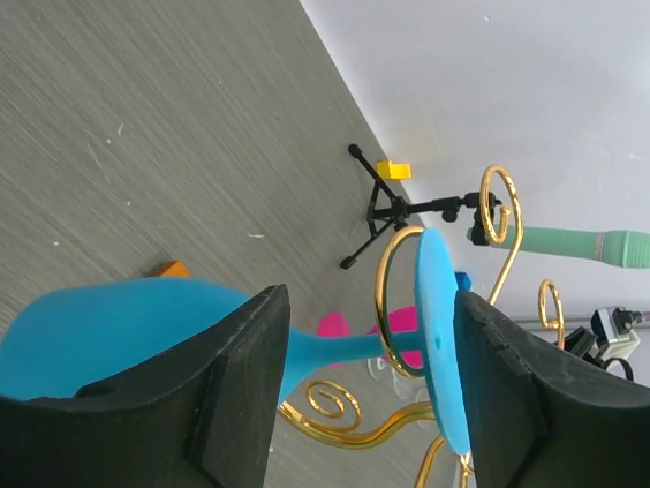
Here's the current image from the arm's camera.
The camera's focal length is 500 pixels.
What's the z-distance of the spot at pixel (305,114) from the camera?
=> Approximately 27.2 inches.
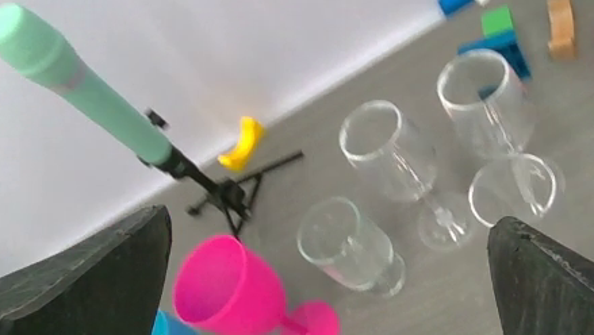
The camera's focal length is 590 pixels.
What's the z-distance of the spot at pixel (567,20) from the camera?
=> Approximately 24.9 inches.
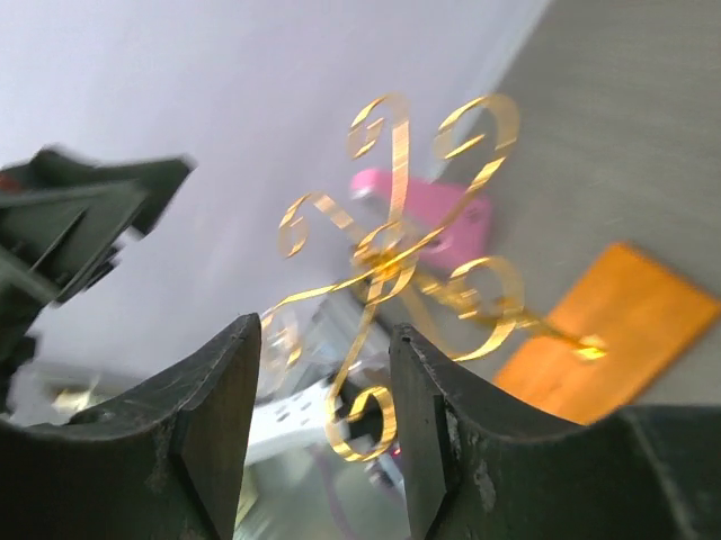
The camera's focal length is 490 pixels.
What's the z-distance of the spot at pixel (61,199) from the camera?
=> Approximately 10.7 inches.
